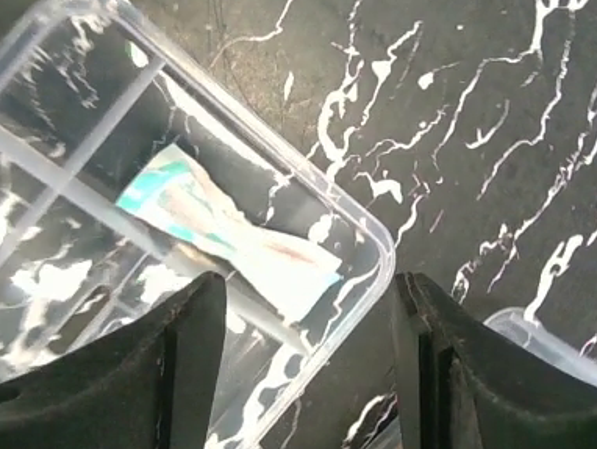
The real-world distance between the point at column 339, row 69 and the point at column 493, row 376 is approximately 17.8 cm.
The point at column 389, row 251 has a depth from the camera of 27.0 cm.
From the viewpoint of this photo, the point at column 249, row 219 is 24.6 cm away.
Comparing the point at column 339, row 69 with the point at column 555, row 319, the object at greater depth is the point at column 555, row 319.
